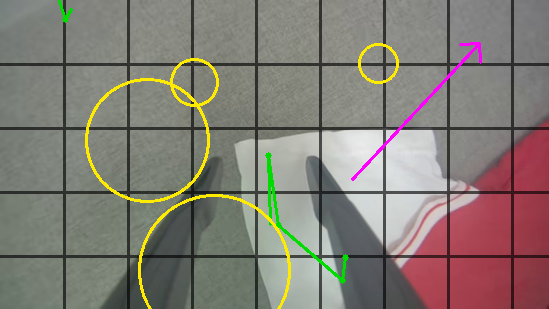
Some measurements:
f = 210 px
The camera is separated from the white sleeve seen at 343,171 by 14.6 centimetres.
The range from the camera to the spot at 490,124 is 16.9 centimetres.
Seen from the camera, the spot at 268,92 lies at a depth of 14.7 centimetres.
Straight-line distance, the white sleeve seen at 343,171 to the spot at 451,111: 10.5 centimetres.
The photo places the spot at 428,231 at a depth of 15.0 centimetres.
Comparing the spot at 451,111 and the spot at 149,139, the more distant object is the spot at 451,111.
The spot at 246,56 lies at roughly 14.8 centimetres from the camera.
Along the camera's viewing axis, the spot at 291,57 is 15.1 centimetres out.
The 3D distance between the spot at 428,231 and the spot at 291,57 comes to 16.2 centimetres.
